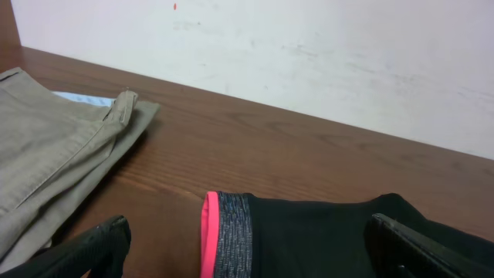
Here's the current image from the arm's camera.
sideways offset of the black fabric located at x=307, y=232 from fingertips	2.8 inches right
TCP advance needed to reach the black fabric located at x=307, y=232	6.1 inches
